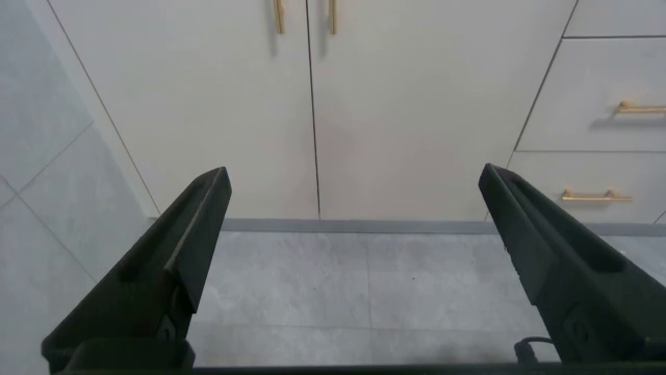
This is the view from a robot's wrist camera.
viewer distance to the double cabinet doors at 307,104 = 63.1 cm
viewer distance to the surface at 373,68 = 58.1 cm
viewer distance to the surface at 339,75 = 59.1 cm
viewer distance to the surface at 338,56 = 56.7 cm
